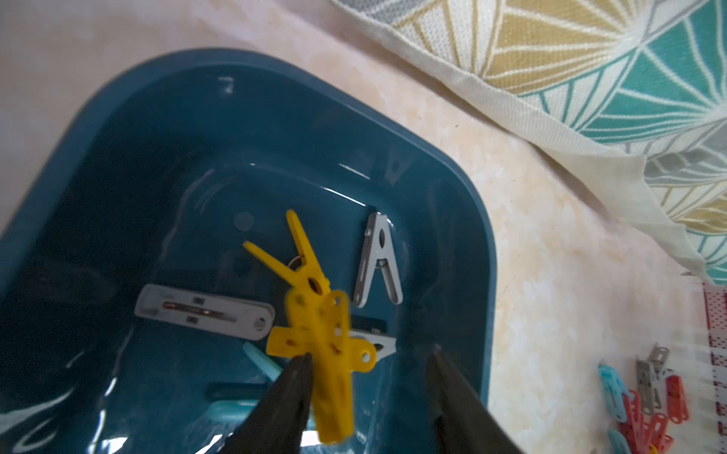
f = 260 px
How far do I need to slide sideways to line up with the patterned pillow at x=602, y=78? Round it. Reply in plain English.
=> About 0.12 metres to the right, I think.
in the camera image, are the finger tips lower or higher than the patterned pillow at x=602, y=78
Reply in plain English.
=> The finger tips are lower in the camera image.
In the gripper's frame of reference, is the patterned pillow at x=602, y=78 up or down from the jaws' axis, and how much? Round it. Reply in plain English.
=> Estimate: 0.09 metres up.
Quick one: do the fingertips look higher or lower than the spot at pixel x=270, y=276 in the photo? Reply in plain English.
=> The fingertips are lower in the photo.
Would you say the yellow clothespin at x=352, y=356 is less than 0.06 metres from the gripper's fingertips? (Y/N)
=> Y
